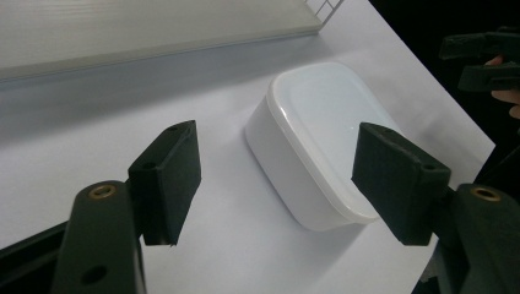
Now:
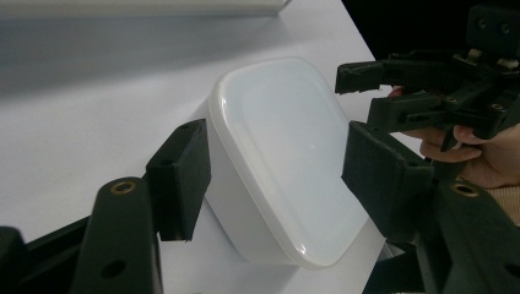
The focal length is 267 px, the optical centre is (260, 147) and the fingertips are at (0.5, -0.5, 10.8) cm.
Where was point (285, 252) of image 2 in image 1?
[340, 213]
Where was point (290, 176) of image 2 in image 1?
[335, 151]
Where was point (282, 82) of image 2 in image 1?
[323, 80]
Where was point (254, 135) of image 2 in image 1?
[303, 119]
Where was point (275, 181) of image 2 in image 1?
[323, 154]
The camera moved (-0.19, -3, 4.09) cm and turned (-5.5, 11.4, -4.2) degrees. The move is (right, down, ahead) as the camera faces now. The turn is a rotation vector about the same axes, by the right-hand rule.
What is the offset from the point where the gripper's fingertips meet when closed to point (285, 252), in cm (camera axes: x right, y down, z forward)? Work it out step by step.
In image 1: (340, 213)
Lens distortion: small
With the camera's turn undone = (340, 213) rotated by (5.5, -11.4, 4.2) degrees = (280, 188)
Shift in y = 188 - 252 = -64 px
Pixels from centre = 188 - 147 = 41 px
Depth = (focal length × move down - pixels from centre × move ahead) / shift = (267 × (-3) - 41 × 4.09) / (-64) = (-801 - 167.69) / (-64) = -968.69 / (-64) = 15.1 cm
Right of the camera = (x - centre x) × depth / focal length = (285 - 260) × 15.1 / 267 = 1.4 cm
Down from the camera = (y - centre y) × depth / focal length = (252 - 147) × 15.1 / 267 = 5.9 cm
Offset = (right, down, depth) - fingertips = (1.4, 5.9, 15.1) - (0.5, -0.5, 10.8) = (0.9, 6.4, 4.3) cm
Between the fingers? no
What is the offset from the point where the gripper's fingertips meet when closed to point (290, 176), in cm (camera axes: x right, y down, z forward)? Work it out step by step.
In image 1: (335, 151)
Lens distortion: small
With the camera's turn undone = (335, 151) rotated by (5.5, -11.4, 4.2) degrees = (281, 129)
Shift in y = 129 - 176 = -47 px
Pixels from centre = 129 - 147 = -18 px
Depth = (focal length × move down - pixels from centre × move ahead) / shift = (267 × (-3) - (-18) × 4.09) / (-47) = (-801 - (-73.62)) / (-47) = -727.38 / (-47) = 15.5 cm
Right of the camera = (x - centre x) × depth / focal length = (290 - 260) × 15.5 / 267 = 1.7 cm
Down from the camera = (y - centre y) × depth / focal length = (176 - 147) × 15.5 / 267 = 1.7 cm
Offset = (right, down, depth) - fingertips = (1.7, 1.7, 15.5) - (0.5, -0.5, 10.8) = (1.2, 2.2, 4.7) cm
Between the fingers? no
